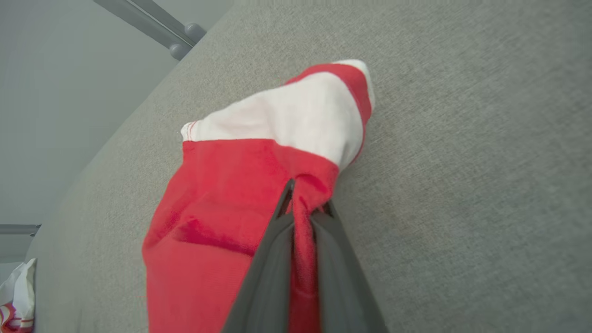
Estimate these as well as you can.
What distance separates point (520, 231) from the camera?
Answer:
111mm.
What distance separates point (352, 193) from the camera?
Answer:
153mm.
What distance separates point (510, 45) from the camera?
Answer:
128mm.
What distance separates the counter at (462, 138) from the camera?
Answer:
131mm.
What distance separates point (160, 142) from the camera?
Answer:
263mm.
